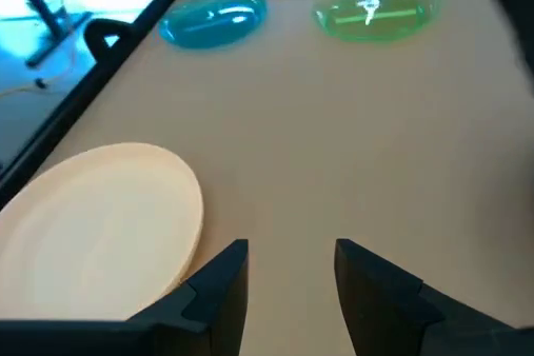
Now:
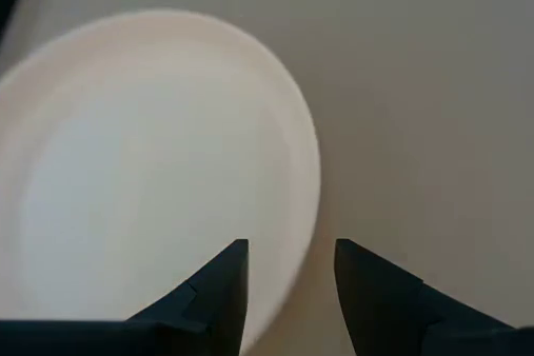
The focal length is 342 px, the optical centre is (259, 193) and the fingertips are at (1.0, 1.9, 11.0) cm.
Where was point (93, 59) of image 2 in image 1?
[88, 171]
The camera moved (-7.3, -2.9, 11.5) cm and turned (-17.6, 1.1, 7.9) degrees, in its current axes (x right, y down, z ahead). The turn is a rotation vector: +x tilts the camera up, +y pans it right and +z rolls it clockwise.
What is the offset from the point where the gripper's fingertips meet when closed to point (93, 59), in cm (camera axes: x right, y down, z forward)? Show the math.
Same point in image 1: (88, 171)
Lens distortion: too large to triangulate
Depth ≈ 18.7 cm
Right of the camera = (x - centre x) * depth / focal length = (93 - 259) * 18.7 / 342 = -9.1 cm
Down from the camera = (y - centre y) * depth / focal length = (59 - 193) * 18.7 / 342 = -7.3 cm
Offset = (right, down, depth) - fingertips = (-9.1, -7.3, 18.7) - (1.0, 1.9, 11.0) = (-10.1, -9.2, 7.7) cm
Is that point where the fingertips would close? no
